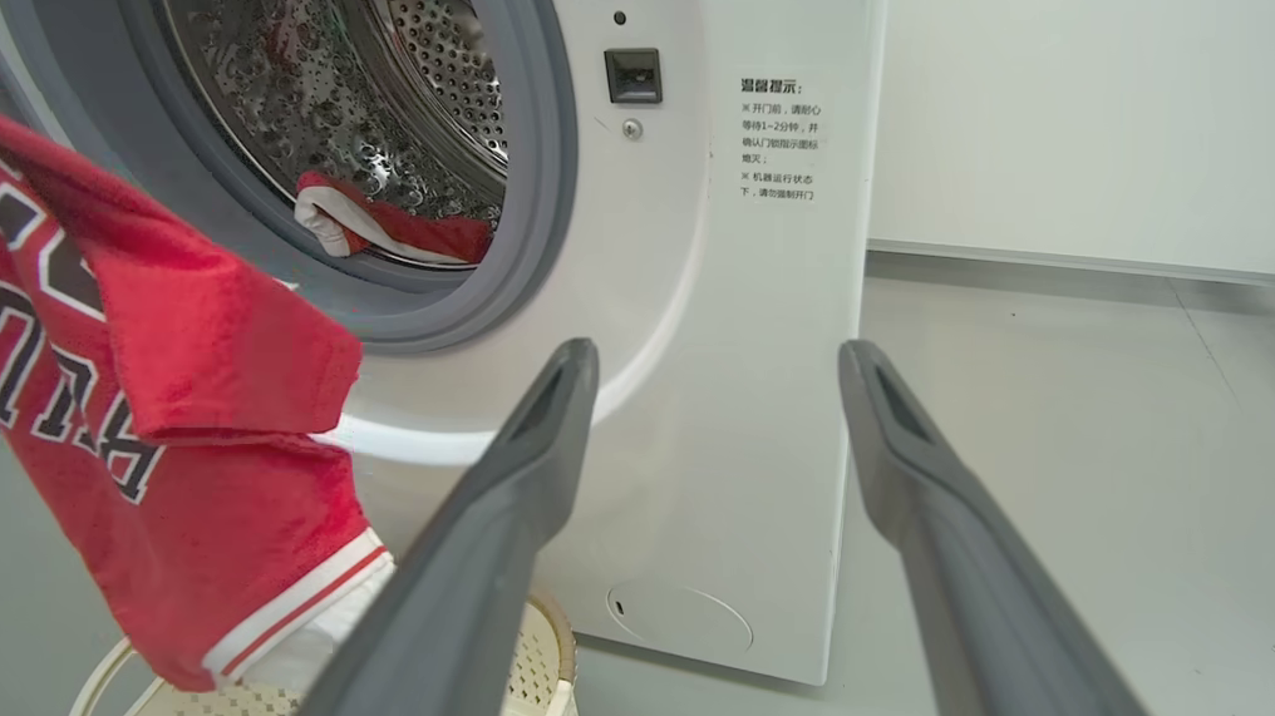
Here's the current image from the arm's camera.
- Please tell me how long the printed notice at x=779, y=99 is.
A. 0.102 metres B. 0.047 metres
- B
- From this photo, how wide is the printed notice at x=779, y=99?
A. 0.015 metres B. 0.031 metres
- B
- what is distance of the printed notice at x=779, y=99 to the camera
A. 0.220 metres B. 0.136 metres
- A
